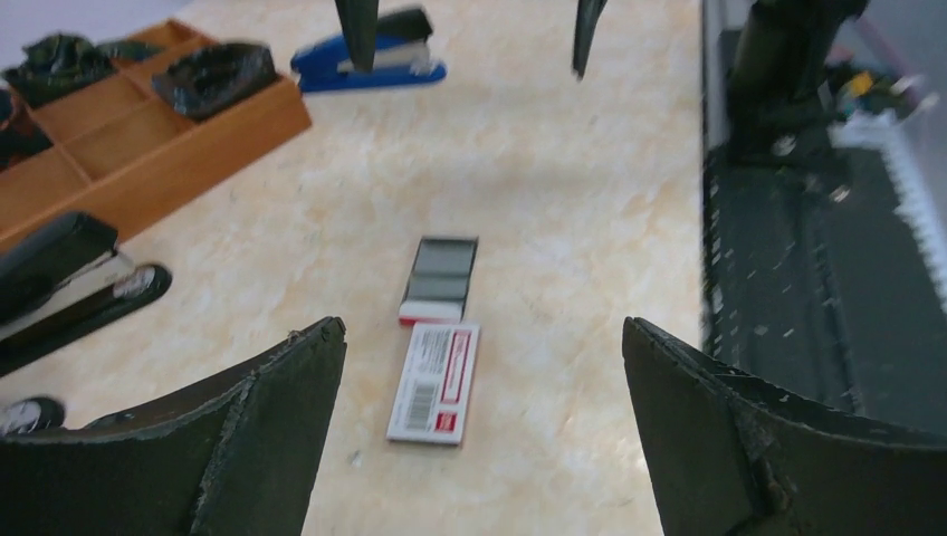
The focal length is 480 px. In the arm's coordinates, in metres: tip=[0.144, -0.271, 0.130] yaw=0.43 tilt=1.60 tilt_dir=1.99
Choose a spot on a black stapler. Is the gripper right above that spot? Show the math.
Black stapler: at (74, 285)
Spot straight below the gripper: (519, 466)
Error right in the image ≈ -0.275 m
Error up in the image ≈ 0.111 m
Image right, in the arm's axes = (cos(yaw), sin(yaw)) = (cos(0.43), sin(0.43)) = (0.909, 0.417)
Image up, in the arm's axes = (-sin(yaw), cos(yaw)) = (-0.417, 0.909)
Move = error right × image right + error up × image up = -0.275 × (0.909, 0.417) + 0.111 × (-0.417, 0.909) = (-0.296, -0.014) m
Goal = tip + move = (0.144, -0.271) + (-0.296, -0.014) = (-0.152, -0.285) m
Length of the move = √((-0.296)² + (-0.014)²) = 0.296 m
Lined up (within 0.02 m)? 0.296 ≥ 0.02, so no
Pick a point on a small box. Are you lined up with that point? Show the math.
Small box: at (429, 413)
Spot straight below the gripper: (519, 466)
Error right in the image ≈ -0.043 m
Error up in the image ≈ 0.023 m
Image right, in the arm's axes = (cos(yaw), sin(yaw)) = (cos(0.43), sin(0.43)) = (0.909, 0.417)
Image up, in the arm's axes = (-sin(yaw), cos(yaw)) = (-0.417, 0.909)
Move = error right × image right + error up × image up = -0.043 × (0.909, 0.417) + 0.023 × (-0.417, 0.909) = (-0.049, 0.003) m
Goal = tip + move = (0.144, -0.271) + (-0.049, 0.003) = (0.095, -0.268) m
Length of the move = √((-0.049)² + 0.003²) = 0.049 m
Lined up (within 0.02 m)? 0.049 ≥ 0.02, so no
